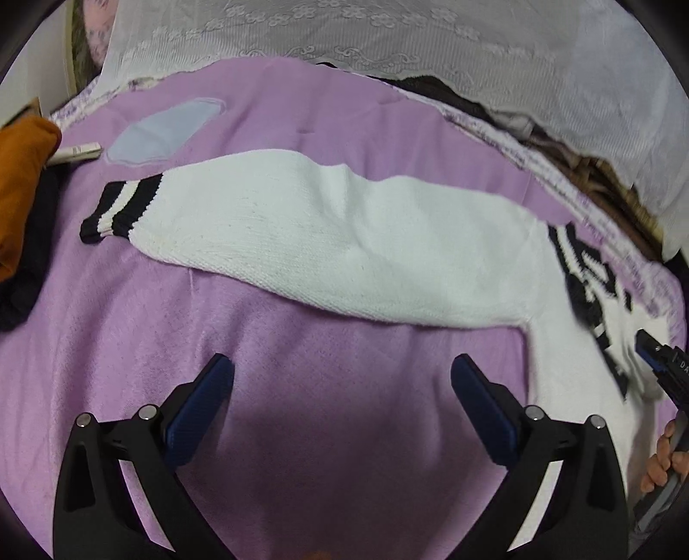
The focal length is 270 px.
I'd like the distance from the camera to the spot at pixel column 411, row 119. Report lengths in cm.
The camera is 30.8cm from the spot at pixel column 411, row 119.
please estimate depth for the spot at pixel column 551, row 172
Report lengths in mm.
The depth is 332mm.
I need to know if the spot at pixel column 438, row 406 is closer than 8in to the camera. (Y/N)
Y.
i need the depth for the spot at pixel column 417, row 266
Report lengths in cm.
16.6cm or so.
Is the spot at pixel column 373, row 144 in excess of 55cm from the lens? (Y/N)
N.
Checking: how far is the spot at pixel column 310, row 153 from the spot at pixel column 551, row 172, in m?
Close to 0.428m.
